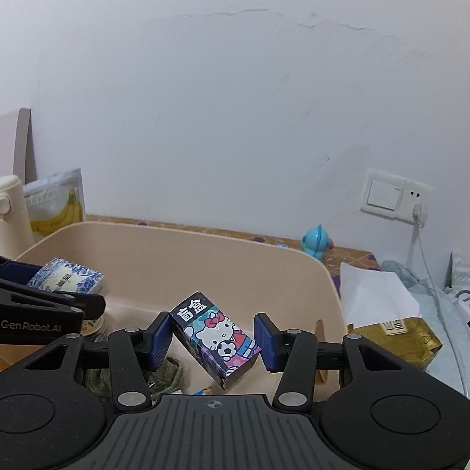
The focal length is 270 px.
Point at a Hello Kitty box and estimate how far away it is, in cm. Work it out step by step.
Pixel: (215, 338)
Opposite edges: (192, 355), (231, 320)
Size in the image = √((231 − 192)² + (355 − 320)²) = 52 px
Physical size ≈ 2.6 cm
Depth = focal length × physical size / size in the image = 270 × 2.6 / 52 = 13.5 cm
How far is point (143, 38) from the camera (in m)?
0.398
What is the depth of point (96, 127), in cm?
50.9
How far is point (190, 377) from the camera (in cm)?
26.3
